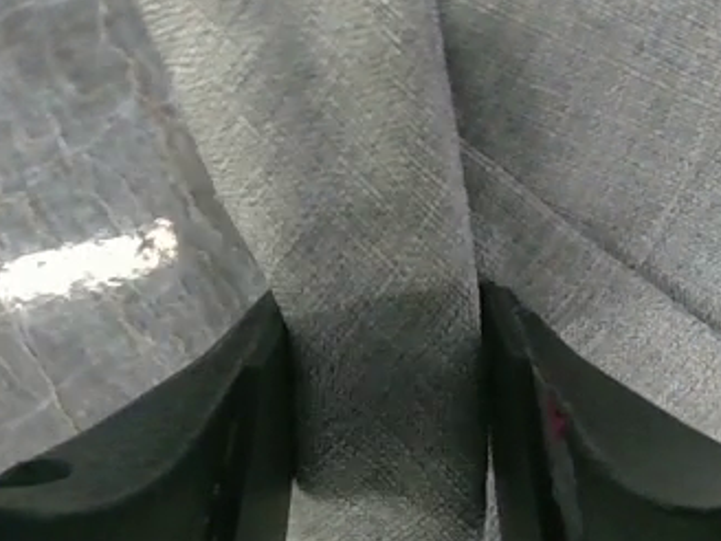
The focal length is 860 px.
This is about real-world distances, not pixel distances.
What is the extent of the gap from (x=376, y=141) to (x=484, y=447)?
5.4cm

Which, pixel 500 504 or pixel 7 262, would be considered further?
pixel 7 262

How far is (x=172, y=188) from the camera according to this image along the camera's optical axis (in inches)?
5.83

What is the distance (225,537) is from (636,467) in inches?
1.58

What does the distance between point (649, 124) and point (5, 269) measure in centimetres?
11.6

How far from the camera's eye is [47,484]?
0.074 m

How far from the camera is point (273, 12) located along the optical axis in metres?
0.125

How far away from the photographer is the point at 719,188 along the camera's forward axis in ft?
0.508

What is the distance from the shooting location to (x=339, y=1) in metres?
0.125

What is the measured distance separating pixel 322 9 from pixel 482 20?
0.031m

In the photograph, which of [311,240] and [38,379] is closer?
[311,240]

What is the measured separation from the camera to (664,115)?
0.150 meters

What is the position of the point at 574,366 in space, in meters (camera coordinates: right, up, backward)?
(0.027, -0.012, -0.108)

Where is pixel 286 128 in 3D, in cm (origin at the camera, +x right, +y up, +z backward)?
(-1.1, 2.1, -12.9)

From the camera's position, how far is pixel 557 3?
14.2 cm

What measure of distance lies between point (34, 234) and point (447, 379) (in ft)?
0.243

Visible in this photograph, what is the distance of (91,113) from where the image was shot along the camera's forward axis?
14.3cm

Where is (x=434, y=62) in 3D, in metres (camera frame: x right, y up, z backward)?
(0.011, 0.032, -0.130)

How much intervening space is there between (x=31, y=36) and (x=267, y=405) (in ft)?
0.243

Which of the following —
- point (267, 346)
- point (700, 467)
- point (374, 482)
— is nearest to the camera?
point (700, 467)

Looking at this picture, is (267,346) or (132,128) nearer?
(267,346)

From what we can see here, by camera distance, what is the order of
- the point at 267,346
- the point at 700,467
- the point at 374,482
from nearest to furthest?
the point at 700,467, the point at 267,346, the point at 374,482

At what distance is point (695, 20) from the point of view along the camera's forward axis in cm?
14.5
